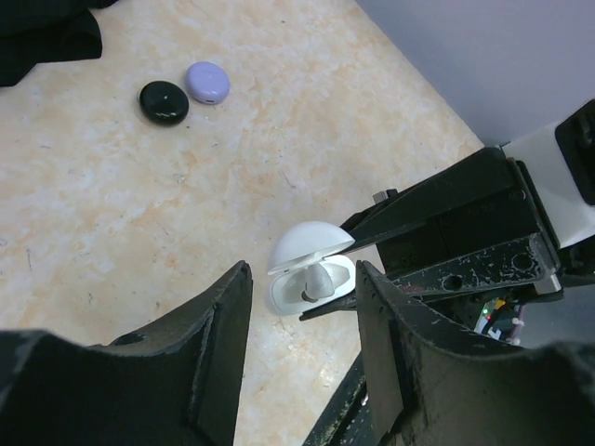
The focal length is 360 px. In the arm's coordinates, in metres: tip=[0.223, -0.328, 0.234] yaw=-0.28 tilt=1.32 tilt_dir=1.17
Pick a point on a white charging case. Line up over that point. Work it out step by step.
White charging case: at (310, 242)
Going straight down, the gripper lands at: (282, 284)
Error right in the picture ≈ 0.007 m
Error up in the picture ≈ 0.016 m
Picture right, in the arm's axes = (cos(yaw), sin(yaw)) = (cos(-0.28), sin(-0.28)) = (0.961, -0.276)
Picture up, in the arm's axes = (-sin(yaw), cos(yaw)) = (0.276, 0.961)
Move = error right · picture right + error up · picture up = 0.007 · (0.961, -0.276) + 0.016 · (0.276, 0.961) = (0.011, 0.013) m
Target = tip + move = (0.223, -0.328) + (0.011, 0.013) = (0.234, -0.315) m
Distance to move = √(0.011² + 0.013²) = 0.017 m
Lined up before moving (within 0.02 m)? 0.017 < 0.02, so yes
